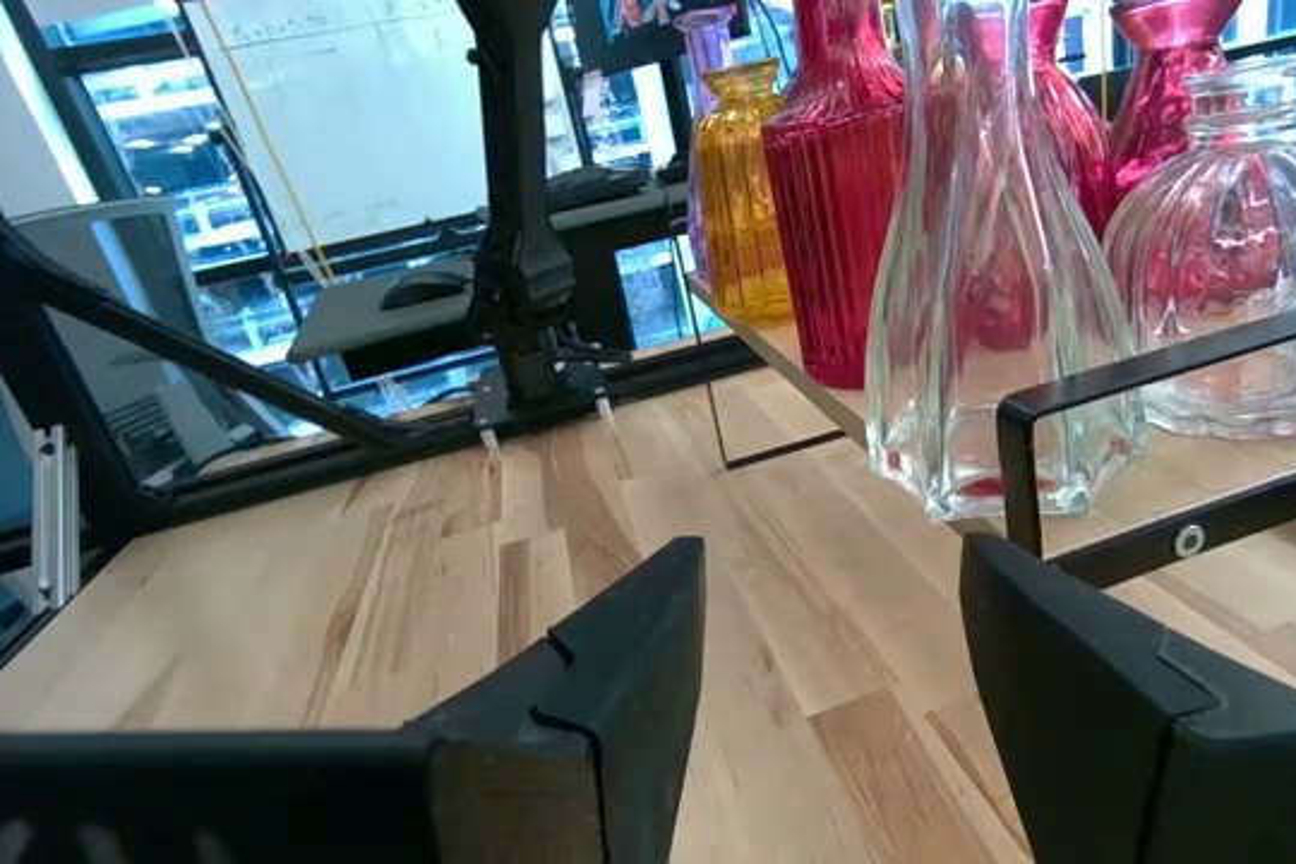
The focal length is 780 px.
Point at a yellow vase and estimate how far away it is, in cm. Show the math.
Pixel: (752, 296)
Edges: (734, 67), (748, 321)
Size in pixels = sqrt((748 - 734)^2 + (321 - 67)^2) = 254 px
True size ≈ 11.1 cm
Depth = focal length * true size / size in pixels = 780 * 11.1 / 254 = 34.1 cm
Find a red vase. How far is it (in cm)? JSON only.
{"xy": [836, 128], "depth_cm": 23.4}
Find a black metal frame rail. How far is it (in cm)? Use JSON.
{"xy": [1294, 495], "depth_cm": 16.7}
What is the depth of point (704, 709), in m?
0.35
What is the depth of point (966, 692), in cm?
32.9
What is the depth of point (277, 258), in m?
3.13
